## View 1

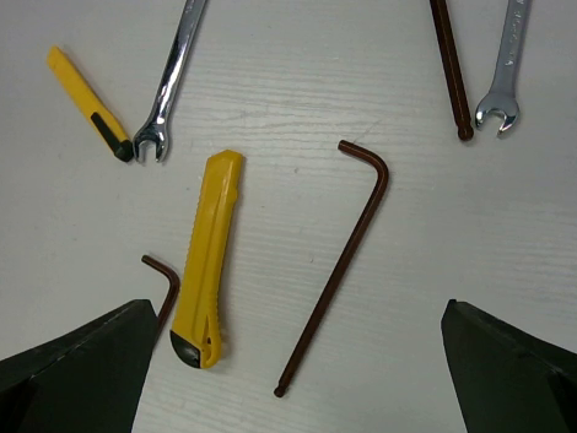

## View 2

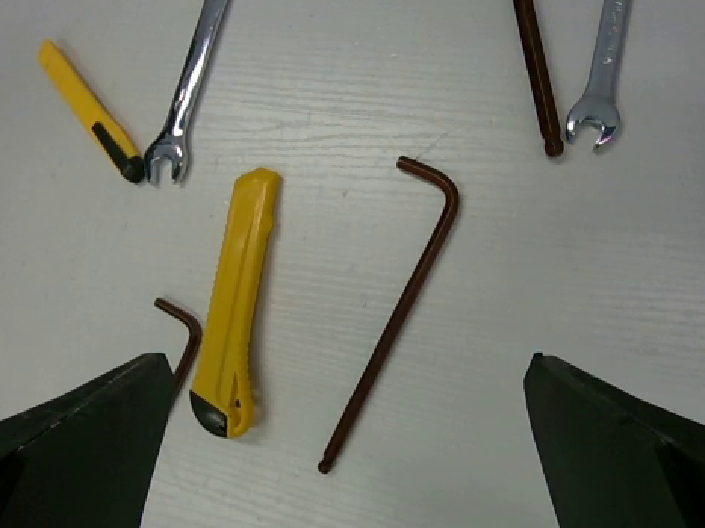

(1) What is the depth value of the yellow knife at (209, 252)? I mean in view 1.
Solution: approximately 27.7 centimetres
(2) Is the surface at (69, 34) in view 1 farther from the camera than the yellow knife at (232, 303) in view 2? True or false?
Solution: true
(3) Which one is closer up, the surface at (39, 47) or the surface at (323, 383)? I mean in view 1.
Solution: the surface at (323, 383)
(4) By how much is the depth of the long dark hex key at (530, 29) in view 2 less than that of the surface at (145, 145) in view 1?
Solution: 6.0 centimetres
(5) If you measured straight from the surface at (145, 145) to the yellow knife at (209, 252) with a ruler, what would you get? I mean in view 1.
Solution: approximately 8.7 centimetres
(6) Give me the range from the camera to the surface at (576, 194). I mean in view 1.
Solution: approximately 22.9 centimetres
